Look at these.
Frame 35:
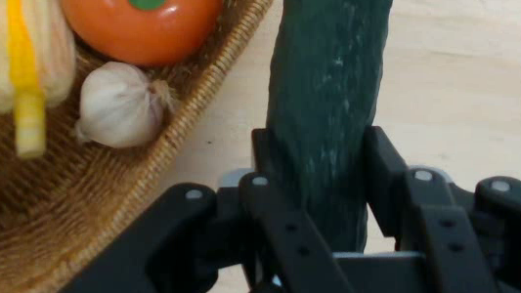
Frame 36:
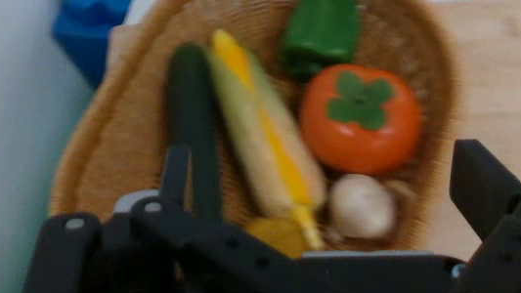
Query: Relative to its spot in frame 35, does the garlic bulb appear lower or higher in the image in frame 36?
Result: lower
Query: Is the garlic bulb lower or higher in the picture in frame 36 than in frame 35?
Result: lower
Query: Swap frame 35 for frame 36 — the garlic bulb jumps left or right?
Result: right
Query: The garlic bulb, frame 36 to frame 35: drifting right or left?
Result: left
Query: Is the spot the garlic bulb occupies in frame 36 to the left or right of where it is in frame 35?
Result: right
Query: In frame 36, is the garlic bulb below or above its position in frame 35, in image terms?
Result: below
